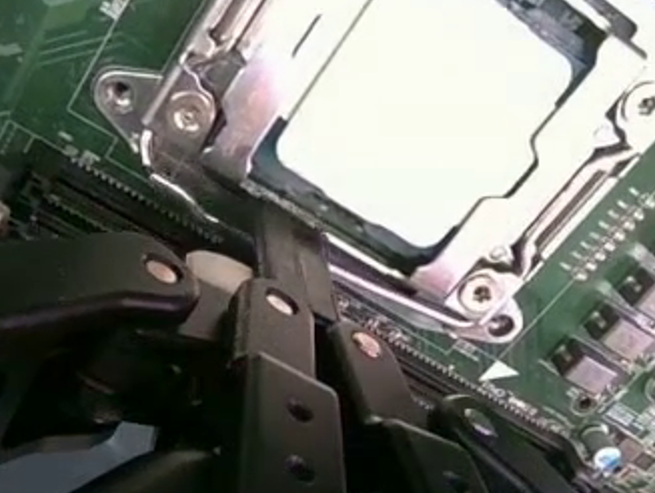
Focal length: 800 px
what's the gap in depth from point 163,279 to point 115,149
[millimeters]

44 mm.

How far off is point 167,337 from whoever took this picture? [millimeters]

107 mm.

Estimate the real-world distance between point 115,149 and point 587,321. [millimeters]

110 mm.

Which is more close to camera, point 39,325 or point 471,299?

Point 39,325.

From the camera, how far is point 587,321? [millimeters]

185 mm.

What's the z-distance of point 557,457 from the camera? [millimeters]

193 mm.

